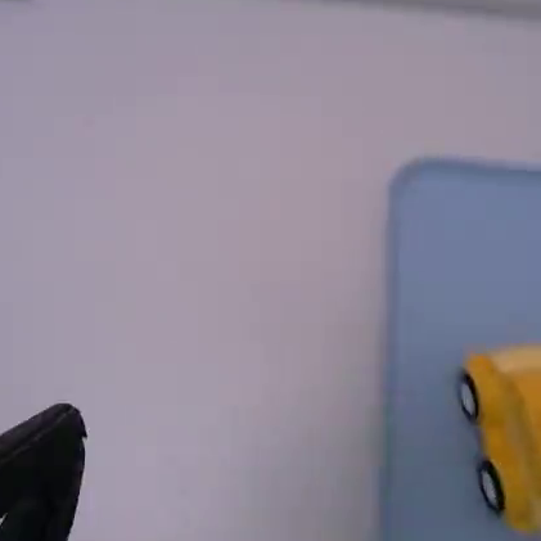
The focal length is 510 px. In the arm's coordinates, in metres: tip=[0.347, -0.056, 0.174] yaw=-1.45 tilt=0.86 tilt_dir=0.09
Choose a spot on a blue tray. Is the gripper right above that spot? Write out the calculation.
Blue tray: at (476, 242)
Spot straight below the gripper: (316, 451)
Gap right in the picture ≈ 0.111 m
Gap up in the picture ≈ 0.134 m
Picture right, in the arm's axes = (cos(yaw), sin(yaw)) = (cos(-1.45), sin(-1.45)) = (0.121, -0.993)
Picture up, in the arm's axes = (-sin(yaw), cos(yaw)) = (0.993, 0.121)
Move = gap right · picture right + gap up · picture up = 0.111 · (0.121, -0.993) + 0.134 · (0.993, 0.121) = (0.146, -0.094) m
Goal = tip + move = (0.347, -0.056) + (0.146, -0.094) = (0.493, -0.150) m
Length of the move = √(0.146² + (-0.094)²) = 0.174 m
Lined up (within 0.02 m)? 0.174 ≥ 0.02, so no
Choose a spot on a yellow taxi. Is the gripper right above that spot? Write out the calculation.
Yellow taxi: at (523, 414)
Spot straight below the gripper: (316, 451)
Gap right in the picture ≈ 0.103 m
Gap up in the picture ≈ 0.016 m
Picture right, in the arm's axes = (cos(yaw), sin(yaw)) = (cos(-1.45), sin(-1.45)) = (0.121, -0.993)
Picture up, in the arm's axes = (-sin(yaw), cos(yaw)) = (0.993, 0.121)
Move = gap right · picture right + gap up · picture up = 0.103 · (0.121, -0.993) + 0.016 · (0.993, 0.121) = (0.028, -0.100) m
Goal = tip + move = (0.347, -0.056) + (0.028, -0.100) = (0.375, -0.156) m
Length of the move = √(0.028² + (-0.100)²) = 0.104 m
Lined up (within 0.02 m)? 0.104 ≥ 0.02, so no
